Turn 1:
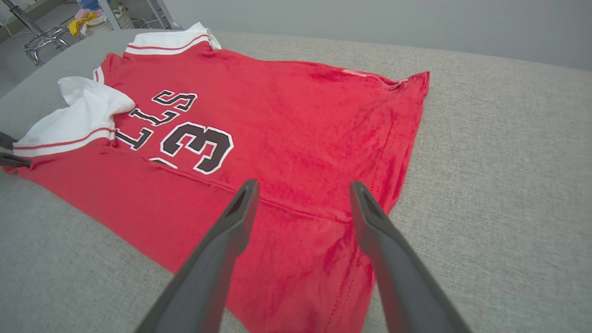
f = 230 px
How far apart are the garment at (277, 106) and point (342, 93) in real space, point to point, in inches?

2.7

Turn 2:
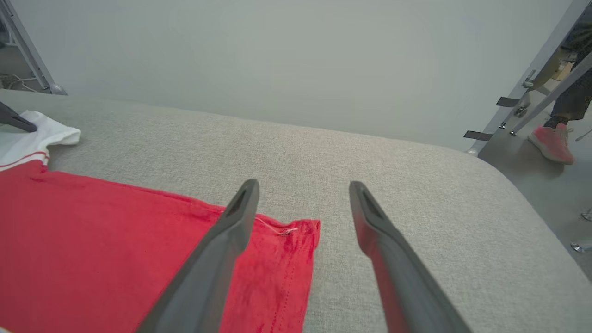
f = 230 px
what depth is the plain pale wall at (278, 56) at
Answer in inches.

19.5

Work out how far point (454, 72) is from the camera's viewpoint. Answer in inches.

18.3

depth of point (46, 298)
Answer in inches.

5.6

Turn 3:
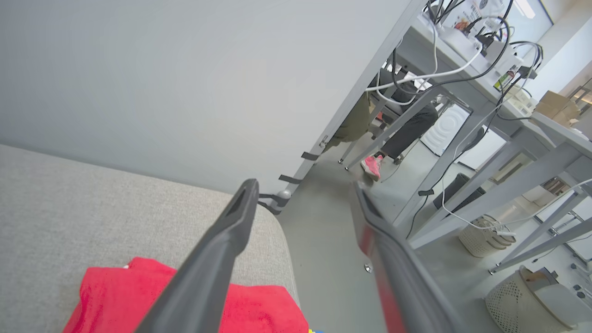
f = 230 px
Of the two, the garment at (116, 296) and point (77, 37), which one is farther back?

point (77, 37)

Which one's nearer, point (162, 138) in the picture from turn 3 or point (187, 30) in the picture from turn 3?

point (187, 30) in the picture from turn 3

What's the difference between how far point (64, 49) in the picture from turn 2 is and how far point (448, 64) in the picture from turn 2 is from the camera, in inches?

4.1

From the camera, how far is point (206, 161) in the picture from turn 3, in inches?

21.9

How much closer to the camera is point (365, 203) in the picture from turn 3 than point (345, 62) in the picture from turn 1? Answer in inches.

7.4

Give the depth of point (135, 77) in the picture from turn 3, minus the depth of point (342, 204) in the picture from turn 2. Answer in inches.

7.1

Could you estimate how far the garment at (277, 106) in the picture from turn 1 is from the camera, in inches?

9.3

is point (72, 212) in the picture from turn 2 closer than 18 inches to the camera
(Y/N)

Y

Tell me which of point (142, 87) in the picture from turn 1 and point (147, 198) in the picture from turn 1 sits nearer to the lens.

point (147, 198) in the picture from turn 1

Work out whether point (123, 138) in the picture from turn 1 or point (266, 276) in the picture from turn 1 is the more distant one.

point (123, 138) in the picture from turn 1

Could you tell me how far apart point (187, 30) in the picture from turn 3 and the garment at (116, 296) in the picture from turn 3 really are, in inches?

15.4

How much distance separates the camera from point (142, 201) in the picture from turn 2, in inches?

8.1

